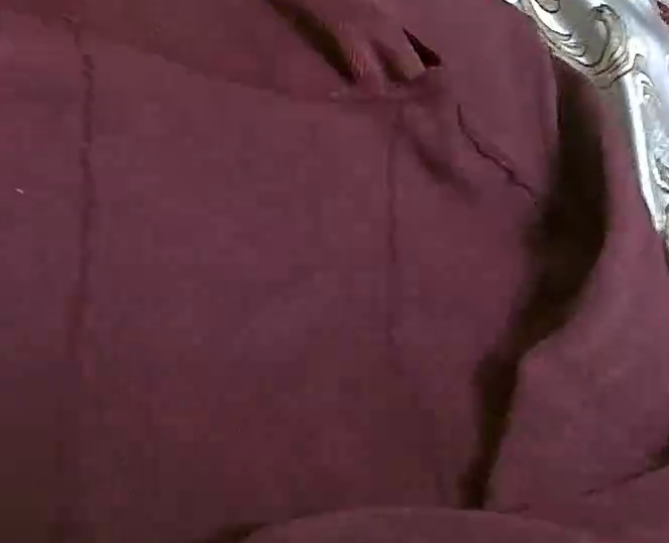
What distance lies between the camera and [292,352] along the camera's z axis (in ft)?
0.77

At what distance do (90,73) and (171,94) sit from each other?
31 millimetres

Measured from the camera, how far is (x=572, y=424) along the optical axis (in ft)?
0.86

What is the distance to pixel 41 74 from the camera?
25.1 centimetres

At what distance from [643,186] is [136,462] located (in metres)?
0.30

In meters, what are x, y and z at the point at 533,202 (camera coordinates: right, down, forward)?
(0.090, -0.033, 0.336)

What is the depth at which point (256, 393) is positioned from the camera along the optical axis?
219 mm

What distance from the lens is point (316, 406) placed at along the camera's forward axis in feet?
0.74

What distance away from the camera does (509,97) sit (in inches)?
13.92

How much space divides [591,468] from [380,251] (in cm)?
11.1

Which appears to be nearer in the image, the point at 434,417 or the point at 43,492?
the point at 43,492

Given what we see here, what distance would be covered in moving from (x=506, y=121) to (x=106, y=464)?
24.7cm

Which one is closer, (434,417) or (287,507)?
(287,507)

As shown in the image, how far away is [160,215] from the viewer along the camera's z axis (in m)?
0.24

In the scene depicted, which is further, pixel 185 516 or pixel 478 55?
pixel 478 55

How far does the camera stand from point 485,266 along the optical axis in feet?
0.99

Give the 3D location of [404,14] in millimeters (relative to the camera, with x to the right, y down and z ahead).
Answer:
(35, -123, 344)

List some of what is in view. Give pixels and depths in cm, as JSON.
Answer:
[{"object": "maroon jumper", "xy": [141, 225], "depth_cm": 23.9}]
